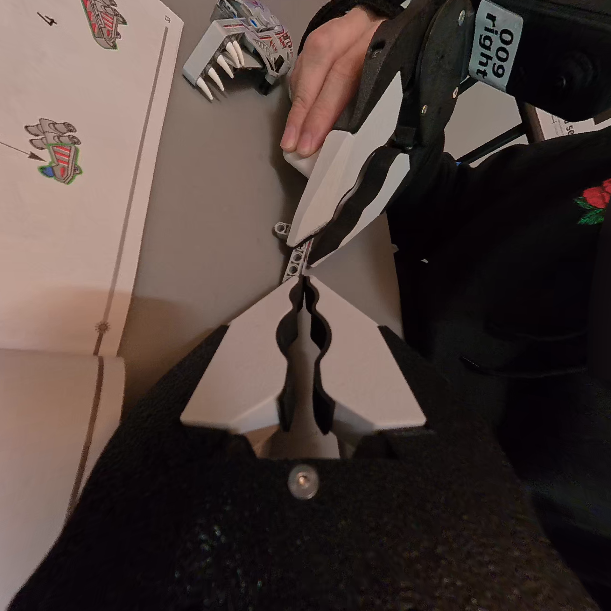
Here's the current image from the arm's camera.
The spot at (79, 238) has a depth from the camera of nine centimetres.
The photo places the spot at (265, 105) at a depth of nineteen centimetres.
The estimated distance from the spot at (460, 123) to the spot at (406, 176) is two hundred seventy-one centimetres.
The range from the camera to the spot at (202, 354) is eight centimetres.
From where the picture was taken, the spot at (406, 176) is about nineteen centimetres away.
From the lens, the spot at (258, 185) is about sixteen centimetres away.
